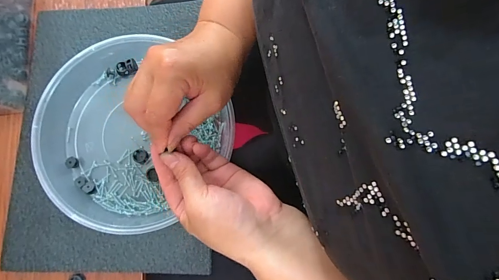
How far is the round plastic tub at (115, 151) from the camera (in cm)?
37.4
